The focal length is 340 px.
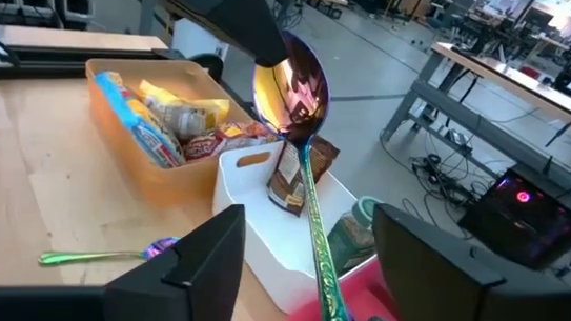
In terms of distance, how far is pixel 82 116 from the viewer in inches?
18.99

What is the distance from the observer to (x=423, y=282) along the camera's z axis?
0.077m

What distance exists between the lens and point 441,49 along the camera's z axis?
221.0 centimetres

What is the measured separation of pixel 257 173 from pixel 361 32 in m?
5.352

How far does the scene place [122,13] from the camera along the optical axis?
2.834 meters

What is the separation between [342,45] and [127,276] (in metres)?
4.932

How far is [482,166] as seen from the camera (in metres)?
2.450

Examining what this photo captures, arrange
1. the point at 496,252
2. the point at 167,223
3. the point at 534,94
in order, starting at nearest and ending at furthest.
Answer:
1. the point at 167,223
2. the point at 534,94
3. the point at 496,252

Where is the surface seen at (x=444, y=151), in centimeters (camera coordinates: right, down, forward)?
(138.4, -8.2, 299.7)

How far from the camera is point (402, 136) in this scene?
116.64 inches

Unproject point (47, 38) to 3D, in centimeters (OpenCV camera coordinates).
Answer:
(-43.8, -22.5, 60.3)

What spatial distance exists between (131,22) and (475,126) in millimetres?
2721

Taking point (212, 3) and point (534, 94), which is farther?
point (534, 94)

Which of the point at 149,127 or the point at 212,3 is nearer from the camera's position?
the point at 212,3

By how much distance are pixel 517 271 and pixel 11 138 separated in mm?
517

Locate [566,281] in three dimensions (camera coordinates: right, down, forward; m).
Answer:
(1.680, 0.725, 2.068)

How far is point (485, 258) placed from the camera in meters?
0.069

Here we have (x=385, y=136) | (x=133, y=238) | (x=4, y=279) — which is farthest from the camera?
(x=385, y=136)

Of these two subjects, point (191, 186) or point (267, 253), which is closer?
point (267, 253)

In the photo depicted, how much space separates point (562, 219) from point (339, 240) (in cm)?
203.9

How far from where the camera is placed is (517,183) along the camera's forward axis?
196.1 cm

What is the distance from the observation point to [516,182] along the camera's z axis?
6.447 feet

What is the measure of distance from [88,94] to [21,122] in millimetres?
118
